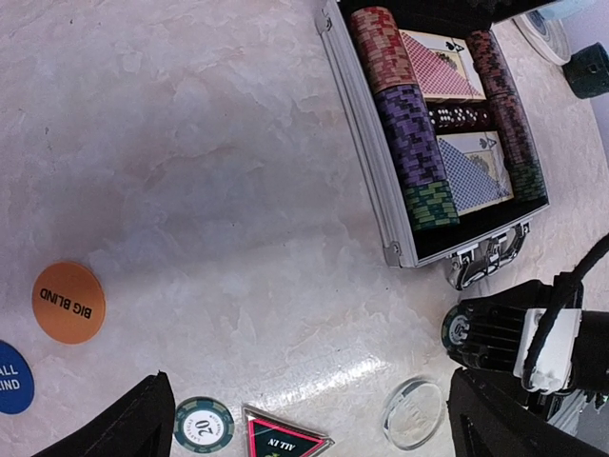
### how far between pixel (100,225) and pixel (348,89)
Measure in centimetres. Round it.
~19 centimetres

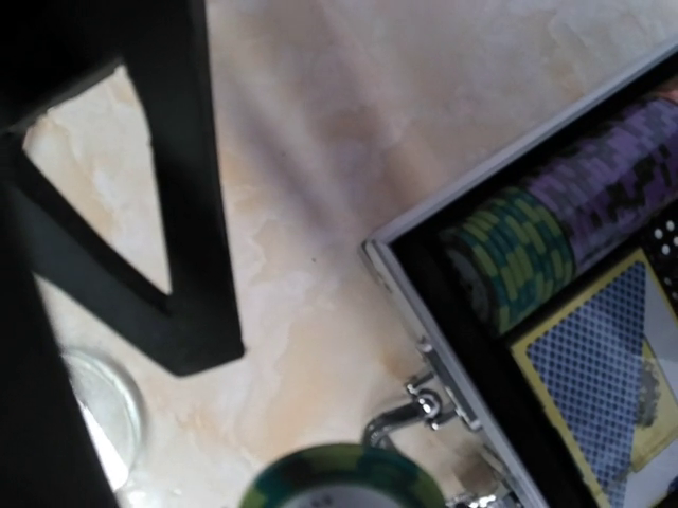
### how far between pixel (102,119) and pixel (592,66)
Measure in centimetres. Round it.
~20 centimetres

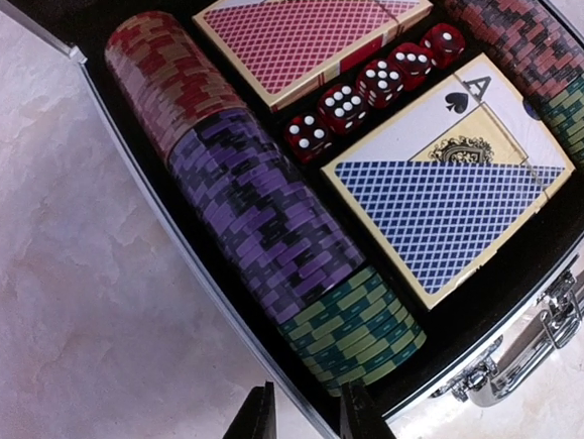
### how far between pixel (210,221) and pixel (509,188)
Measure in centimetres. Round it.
~11 centimetres

